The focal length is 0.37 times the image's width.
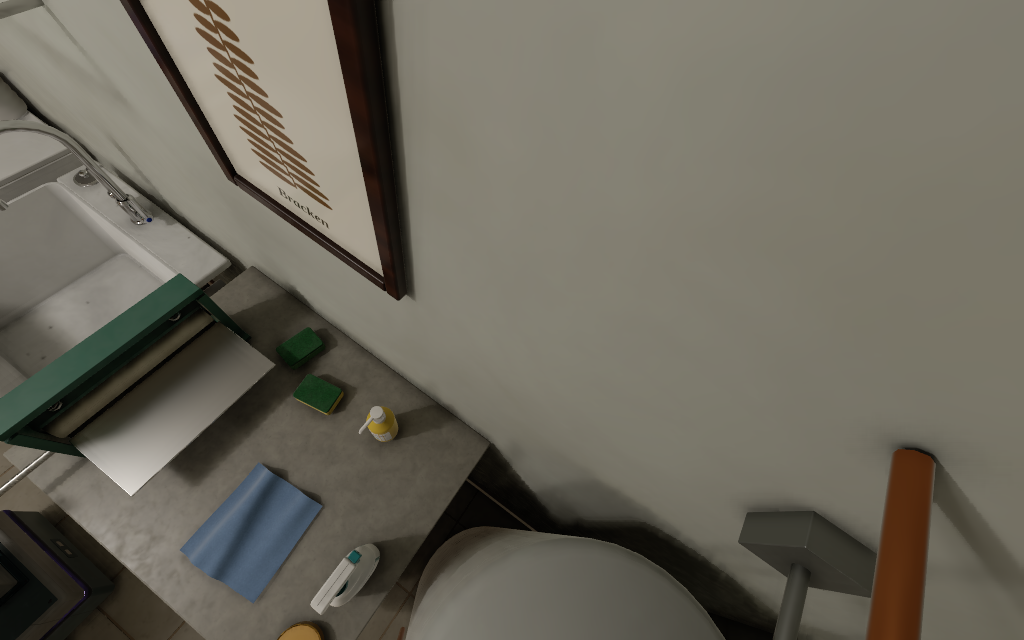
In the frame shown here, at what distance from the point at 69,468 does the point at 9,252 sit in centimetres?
80.5

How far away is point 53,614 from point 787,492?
1991 millimetres

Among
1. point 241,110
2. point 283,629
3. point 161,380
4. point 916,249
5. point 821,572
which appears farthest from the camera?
point 161,380

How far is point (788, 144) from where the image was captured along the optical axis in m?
0.194

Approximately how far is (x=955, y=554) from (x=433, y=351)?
67.8 cm

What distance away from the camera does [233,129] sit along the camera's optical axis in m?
0.514

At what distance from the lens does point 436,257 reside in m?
0.479

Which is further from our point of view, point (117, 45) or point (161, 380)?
point (161, 380)

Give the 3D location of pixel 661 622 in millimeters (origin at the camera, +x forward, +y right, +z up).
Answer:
(590, 219, -443)

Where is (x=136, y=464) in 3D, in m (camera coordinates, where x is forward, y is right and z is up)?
(0.799, -0.745, -0.287)

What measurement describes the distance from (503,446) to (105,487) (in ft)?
2.764

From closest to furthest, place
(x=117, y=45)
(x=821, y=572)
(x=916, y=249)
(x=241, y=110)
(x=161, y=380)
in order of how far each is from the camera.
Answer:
1. (x=916, y=249)
2. (x=821, y=572)
3. (x=241, y=110)
4. (x=117, y=45)
5. (x=161, y=380)

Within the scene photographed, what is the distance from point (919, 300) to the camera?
0.211 m

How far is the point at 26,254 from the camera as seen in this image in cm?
120.7

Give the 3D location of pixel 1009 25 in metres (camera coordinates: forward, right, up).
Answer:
(0.134, 0.165, 0.098)

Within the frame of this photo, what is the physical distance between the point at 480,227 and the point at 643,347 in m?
0.191

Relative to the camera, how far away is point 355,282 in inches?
28.37

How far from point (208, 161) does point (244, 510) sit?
0.689m

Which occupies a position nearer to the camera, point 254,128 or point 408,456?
point 254,128

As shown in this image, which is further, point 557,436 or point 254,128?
point 557,436

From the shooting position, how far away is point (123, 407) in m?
0.839

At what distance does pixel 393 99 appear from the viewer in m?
0.326

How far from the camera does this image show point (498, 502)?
1.717 metres
